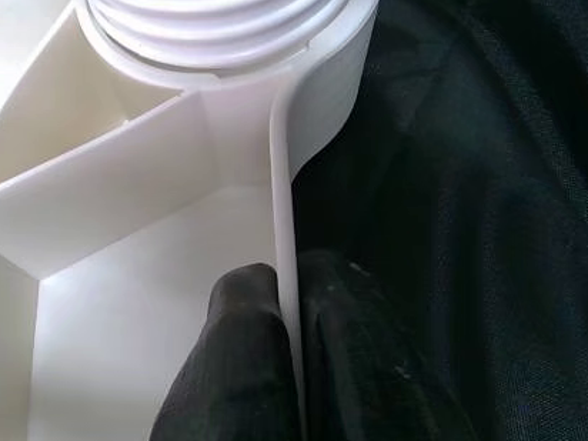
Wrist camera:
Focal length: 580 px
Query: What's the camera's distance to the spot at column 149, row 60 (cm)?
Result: 11.2 cm.
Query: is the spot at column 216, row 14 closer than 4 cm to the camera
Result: No.
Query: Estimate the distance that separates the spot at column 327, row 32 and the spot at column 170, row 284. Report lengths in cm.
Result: 6.9 cm.
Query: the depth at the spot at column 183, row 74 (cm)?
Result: 11.4 cm.
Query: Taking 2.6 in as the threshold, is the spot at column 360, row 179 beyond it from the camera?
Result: Yes.
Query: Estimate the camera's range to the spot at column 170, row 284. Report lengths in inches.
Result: 5.5 in.
